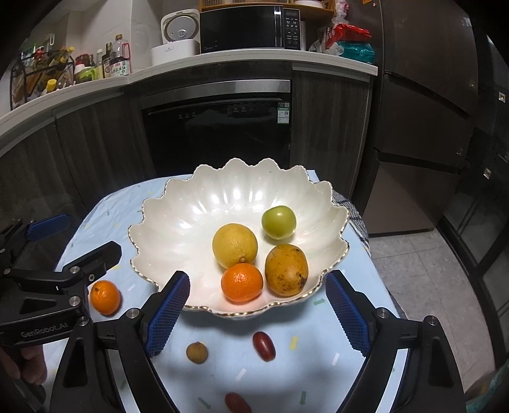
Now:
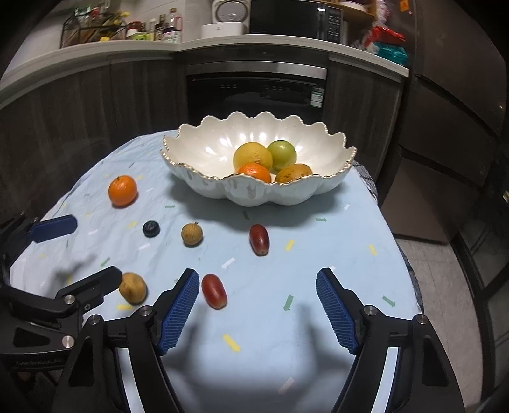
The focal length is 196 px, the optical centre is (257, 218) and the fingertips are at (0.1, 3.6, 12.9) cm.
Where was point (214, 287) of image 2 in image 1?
[237, 404]
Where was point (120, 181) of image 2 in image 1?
[100, 291]
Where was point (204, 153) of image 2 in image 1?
[177, 230]
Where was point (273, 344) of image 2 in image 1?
out of view
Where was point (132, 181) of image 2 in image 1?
[112, 287]
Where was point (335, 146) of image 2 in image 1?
[321, 198]
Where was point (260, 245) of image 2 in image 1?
[267, 355]
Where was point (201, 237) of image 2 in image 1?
[207, 354]
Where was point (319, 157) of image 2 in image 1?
[304, 210]
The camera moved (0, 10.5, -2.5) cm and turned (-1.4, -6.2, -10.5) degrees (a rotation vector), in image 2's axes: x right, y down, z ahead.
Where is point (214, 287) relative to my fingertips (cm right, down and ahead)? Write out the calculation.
Same point in image 1: (237, 404)
Lens distortion: too large to triangulate
Depth by eye: about 14.4 cm
Right of the camera: about -3.4 cm
Down from the camera: about 5.4 cm
Offset = (right, down, depth) - fingertips = (-3.4, 5.4, 14.4) - (0.1, 3.6, 12.9) = (-3.5, 1.8, 1.5) cm
Between the fingers? no
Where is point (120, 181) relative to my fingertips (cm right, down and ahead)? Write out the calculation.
Same point in image 1: (100, 291)
Lens distortion: too large to triangulate
Depth by eye: about 22.2 cm
Right of the camera: about -19.1 cm
Down from the camera: about -5.1 cm
Offset = (right, down, depth) - fingertips = (-19.1, -5.1, 22.2) - (0.1, 3.6, 12.9) = (-19.2, -8.7, 9.3) cm
Between the fingers? no
